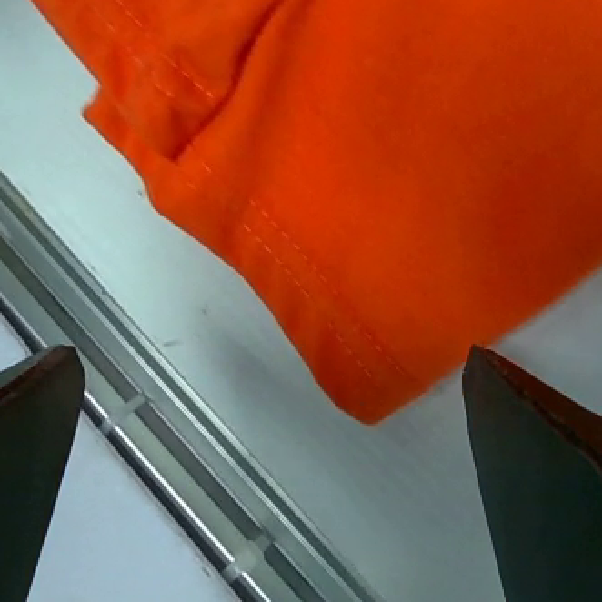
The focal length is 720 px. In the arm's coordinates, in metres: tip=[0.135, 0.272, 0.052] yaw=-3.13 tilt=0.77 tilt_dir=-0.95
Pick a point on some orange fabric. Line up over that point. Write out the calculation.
Orange fabric: at (413, 73)
Spot straight below the gripper: (327, 330)
Gap right in the image ≈ 0.017 m
Gap up in the image ≈ 0.059 m
Image right, in the arm's axes = (cos(yaw), sin(yaw)) = (cos(-3.13), sin(-3.13)) = (-1.000, -0.012)
Image up, in the arm's axes = (-sin(yaw), cos(yaw)) = (0.012, -1.000)
Move = gap right · image right + gap up · image up = 0.017 · (-1.000, -0.012) + 0.059 · (0.012, -1.000) = (-0.016, -0.059) m
New position = tip + move = (0.135, 0.272) + (-0.016, -0.059) = (0.119, 0.213) m
Length of the move = √((-0.016)² + (-0.059)²) = 0.061 m
Lined up before moving (within 0.02 m)? 0.061 ≥ 0.02, so no
